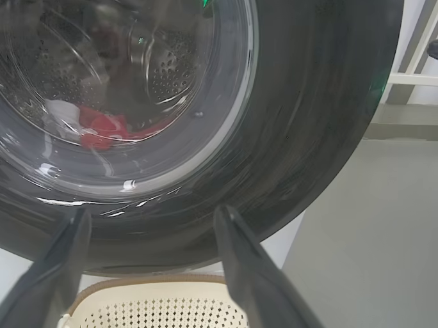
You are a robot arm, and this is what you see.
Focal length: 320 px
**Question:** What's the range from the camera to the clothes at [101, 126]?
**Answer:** 16.0 in.

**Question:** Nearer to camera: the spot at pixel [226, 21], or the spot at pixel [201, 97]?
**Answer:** The spot at pixel [226, 21].

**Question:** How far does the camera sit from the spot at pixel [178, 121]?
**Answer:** 15.5 in.

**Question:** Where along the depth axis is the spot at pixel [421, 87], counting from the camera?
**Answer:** 63.1 in.

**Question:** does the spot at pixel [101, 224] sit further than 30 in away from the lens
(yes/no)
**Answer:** No.

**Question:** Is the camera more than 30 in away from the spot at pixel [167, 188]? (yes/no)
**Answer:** No.

